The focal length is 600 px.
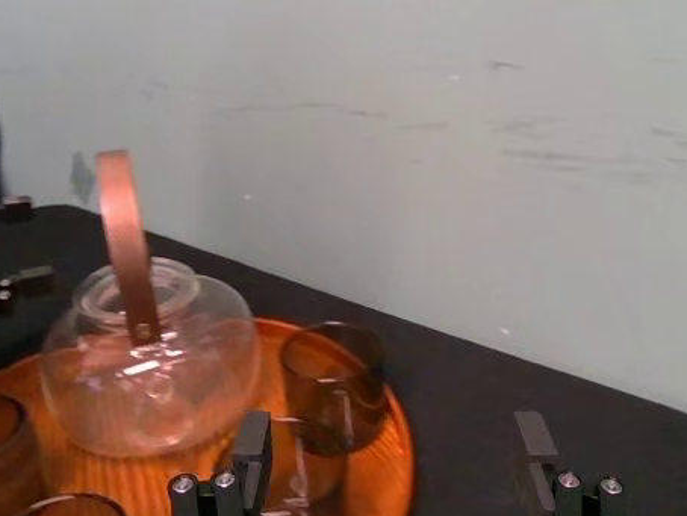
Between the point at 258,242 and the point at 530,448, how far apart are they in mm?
509

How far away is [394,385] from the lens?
44.2 cm

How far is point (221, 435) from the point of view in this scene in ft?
1.30

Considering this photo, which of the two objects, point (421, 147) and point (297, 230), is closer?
point (421, 147)

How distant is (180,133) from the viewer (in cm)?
66.8

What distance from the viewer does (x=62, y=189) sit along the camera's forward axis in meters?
0.90

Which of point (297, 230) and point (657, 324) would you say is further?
point (297, 230)

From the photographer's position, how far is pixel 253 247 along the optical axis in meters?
0.65

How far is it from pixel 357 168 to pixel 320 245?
9.9 cm

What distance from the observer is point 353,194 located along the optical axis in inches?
20.93

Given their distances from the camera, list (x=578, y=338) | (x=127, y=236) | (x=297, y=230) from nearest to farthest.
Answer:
1. (x=127, y=236)
2. (x=578, y=338)
3. (x=297, y=230)

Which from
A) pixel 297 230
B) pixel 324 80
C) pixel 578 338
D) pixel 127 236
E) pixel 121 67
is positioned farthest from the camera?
pixel 121 67

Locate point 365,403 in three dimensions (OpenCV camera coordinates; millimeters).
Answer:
(14, 88, 363)

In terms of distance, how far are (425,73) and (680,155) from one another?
18.6 cm

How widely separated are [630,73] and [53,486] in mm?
430

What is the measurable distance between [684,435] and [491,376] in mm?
132

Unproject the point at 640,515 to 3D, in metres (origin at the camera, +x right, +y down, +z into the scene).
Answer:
(0.163, 0.141, 0.318)

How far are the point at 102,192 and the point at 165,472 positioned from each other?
0.570ft

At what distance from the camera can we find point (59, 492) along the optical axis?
0.36m

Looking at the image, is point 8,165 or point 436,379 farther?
point 8,165

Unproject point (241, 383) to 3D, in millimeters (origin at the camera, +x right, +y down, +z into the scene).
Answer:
(-66, 82, 395)

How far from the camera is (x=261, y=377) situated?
454 mm

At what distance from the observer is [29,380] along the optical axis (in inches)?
18.31
